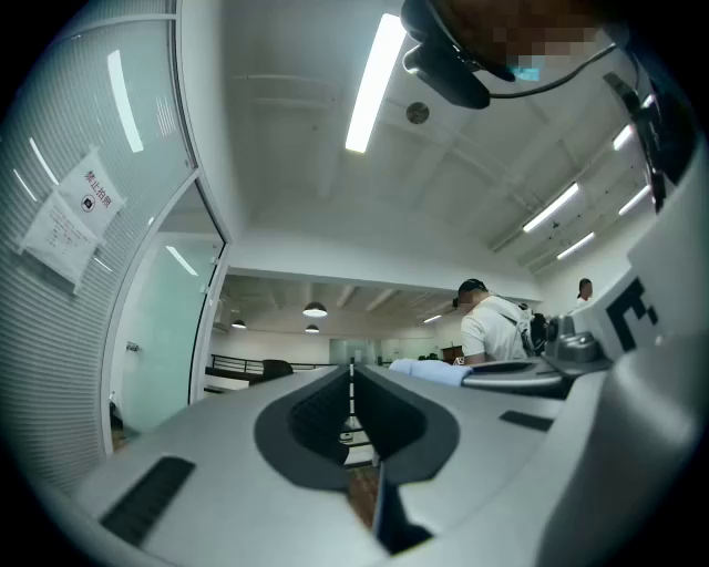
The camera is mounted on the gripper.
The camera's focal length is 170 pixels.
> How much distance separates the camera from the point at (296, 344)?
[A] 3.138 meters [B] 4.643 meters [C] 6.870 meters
C
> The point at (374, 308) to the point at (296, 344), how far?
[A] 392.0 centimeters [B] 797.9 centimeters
A
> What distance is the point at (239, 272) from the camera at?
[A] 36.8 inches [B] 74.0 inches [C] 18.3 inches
B
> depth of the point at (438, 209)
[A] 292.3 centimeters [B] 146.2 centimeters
A
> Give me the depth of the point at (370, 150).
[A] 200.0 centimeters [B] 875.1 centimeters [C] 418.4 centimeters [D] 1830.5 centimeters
A
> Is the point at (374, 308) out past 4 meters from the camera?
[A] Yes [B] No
A
